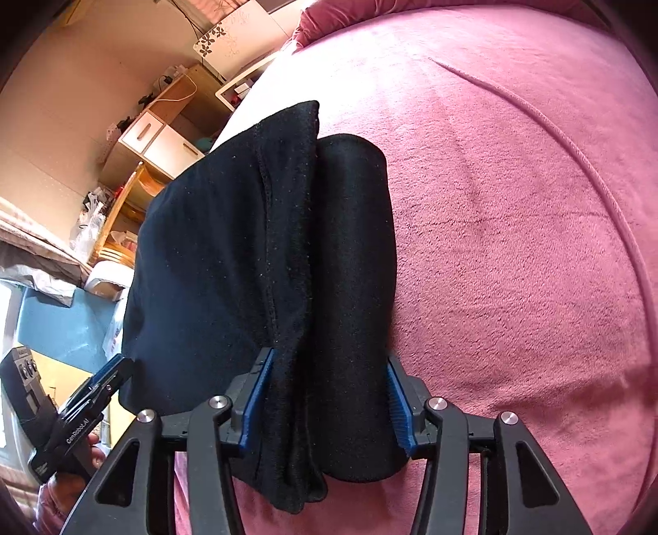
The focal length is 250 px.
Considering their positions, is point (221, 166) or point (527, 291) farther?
point (221, 166)

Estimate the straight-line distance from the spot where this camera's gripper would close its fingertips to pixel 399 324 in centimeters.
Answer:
4.1

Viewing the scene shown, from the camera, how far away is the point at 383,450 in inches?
3.28

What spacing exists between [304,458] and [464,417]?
63 mm

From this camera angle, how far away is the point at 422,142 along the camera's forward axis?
0.164 meters

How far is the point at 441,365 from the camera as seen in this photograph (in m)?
0.112

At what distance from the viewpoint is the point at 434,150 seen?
0.156m

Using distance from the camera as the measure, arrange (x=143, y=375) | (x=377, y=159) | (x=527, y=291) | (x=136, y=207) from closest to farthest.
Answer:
(x=527, y=291) < (x=377, y=159) < (x=143, y=375) < (x=136, y=207)

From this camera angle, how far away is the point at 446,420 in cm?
6.4

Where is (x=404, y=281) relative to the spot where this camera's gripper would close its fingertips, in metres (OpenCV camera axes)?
(0.042, -0.039, 0.008)

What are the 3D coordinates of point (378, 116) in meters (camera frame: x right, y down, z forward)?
(0.050, -0.163, 0.201)

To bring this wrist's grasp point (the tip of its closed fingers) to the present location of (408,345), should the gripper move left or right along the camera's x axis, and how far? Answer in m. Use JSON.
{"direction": "right", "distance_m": 0.041}

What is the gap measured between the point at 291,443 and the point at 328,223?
9.1 centimetres

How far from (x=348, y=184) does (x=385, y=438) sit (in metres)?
0.109

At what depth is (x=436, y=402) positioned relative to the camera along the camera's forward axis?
7.2 cm

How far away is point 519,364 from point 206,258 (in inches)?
6.90

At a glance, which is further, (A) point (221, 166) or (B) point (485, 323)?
(A) point (221, 166)

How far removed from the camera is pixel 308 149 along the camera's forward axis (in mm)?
105

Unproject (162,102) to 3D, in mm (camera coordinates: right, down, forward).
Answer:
(-977, -1093, 960)

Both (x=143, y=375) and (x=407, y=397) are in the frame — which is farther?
(x=143, y=375)

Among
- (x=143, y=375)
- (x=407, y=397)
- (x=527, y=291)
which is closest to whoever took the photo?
(x=407, y=397)

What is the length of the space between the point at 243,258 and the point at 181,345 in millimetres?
76

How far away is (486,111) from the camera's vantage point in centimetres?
14.2

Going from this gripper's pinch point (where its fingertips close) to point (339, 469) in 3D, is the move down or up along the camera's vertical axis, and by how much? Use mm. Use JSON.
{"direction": "down", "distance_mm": 35}

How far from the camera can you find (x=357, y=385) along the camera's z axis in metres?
0.088

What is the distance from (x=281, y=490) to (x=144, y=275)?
201 mm

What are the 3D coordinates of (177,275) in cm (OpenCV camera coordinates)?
(-9.9, -0.7, 14.8)
